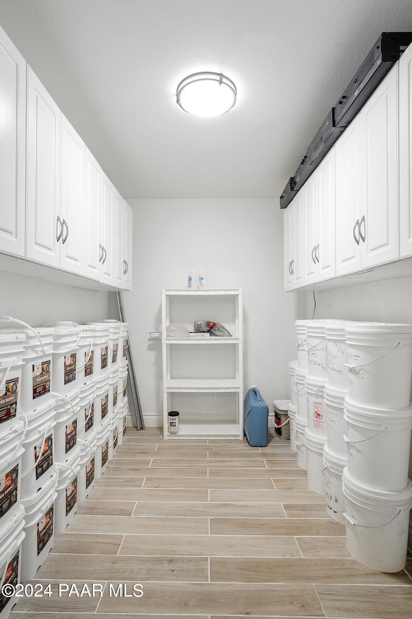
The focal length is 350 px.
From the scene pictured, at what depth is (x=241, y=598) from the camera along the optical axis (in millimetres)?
1552

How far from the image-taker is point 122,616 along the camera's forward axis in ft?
4.79

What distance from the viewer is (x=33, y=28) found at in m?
1.68

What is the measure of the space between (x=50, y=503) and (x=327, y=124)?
260cm

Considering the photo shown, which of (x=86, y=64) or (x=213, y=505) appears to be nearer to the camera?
(x=86, y=64)

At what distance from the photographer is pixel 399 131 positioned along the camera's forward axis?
147 cm

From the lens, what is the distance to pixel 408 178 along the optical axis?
141 cm

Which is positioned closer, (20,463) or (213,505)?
(20,463)

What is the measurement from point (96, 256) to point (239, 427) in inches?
86.6

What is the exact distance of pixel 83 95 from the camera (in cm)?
218

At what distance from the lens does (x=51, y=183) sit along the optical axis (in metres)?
1.77

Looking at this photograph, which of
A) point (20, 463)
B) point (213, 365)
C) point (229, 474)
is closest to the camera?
point (20, 463)

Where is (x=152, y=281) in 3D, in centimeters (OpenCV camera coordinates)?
(-62, -32, 406)

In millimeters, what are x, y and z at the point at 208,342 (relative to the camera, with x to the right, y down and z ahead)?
(30, 339, 3621)

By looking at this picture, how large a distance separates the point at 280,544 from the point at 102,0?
275cm

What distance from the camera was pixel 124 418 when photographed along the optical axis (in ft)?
11.5

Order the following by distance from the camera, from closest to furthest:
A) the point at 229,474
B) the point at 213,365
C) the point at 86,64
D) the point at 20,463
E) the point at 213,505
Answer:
the point at 20,463, the point at 86,64, the point at 213,505, the point at 229,474, the point at 213,365

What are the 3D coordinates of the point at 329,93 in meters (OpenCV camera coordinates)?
(0.76, -1.33, 2.19)

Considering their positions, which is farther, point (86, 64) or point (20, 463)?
point (86, 64)

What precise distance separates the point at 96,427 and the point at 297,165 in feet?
9.14

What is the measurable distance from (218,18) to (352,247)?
1.29 metres

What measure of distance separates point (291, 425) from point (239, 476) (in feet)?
2.86

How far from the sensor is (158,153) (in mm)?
2934
